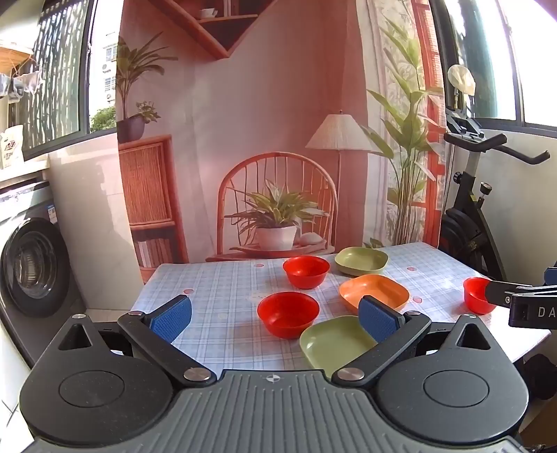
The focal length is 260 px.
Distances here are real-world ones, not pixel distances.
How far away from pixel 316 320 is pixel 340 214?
510 mm

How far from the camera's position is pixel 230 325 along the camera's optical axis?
0.522 meters

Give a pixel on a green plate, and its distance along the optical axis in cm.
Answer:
(331,343), 44.9 cm

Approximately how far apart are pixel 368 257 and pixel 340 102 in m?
0.525

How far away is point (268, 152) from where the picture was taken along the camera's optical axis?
0.826 metres

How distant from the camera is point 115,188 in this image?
46.00 inches

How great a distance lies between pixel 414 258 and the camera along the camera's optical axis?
75.4cm

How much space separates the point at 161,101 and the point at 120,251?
0.904 m

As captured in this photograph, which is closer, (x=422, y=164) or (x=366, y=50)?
(x=366, y=50)

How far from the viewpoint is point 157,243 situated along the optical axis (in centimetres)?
88.4

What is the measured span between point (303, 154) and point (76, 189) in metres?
1.247

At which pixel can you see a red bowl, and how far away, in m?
(288, 319), 0.529 m

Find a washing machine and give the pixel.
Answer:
[33, 265]

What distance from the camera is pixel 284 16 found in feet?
2.152

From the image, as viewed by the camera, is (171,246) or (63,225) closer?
(171,246)

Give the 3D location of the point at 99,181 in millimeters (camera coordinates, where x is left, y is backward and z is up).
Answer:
(932, -1147, 289)

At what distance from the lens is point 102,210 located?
47.02 inches

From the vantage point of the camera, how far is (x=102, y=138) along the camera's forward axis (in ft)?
3.563

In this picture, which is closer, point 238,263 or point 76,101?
point 238,263

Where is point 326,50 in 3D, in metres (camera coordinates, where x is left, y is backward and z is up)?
(-0.180, -0.716, 0.636)
